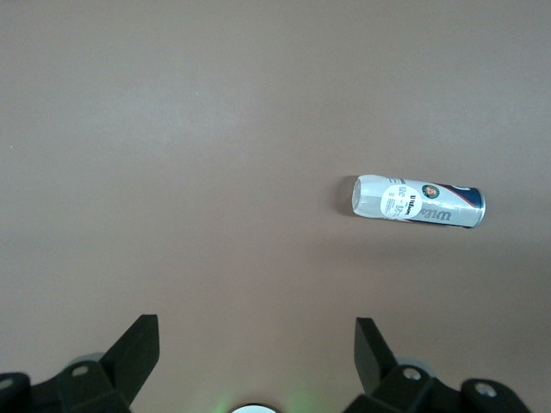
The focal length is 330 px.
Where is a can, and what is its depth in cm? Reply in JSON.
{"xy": [380, 197], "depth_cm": 55.8}
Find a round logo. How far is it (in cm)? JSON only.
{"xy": [431, 191], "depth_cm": 56.2}
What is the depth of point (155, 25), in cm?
58.5
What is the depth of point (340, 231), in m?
0.644
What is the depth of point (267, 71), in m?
0.596
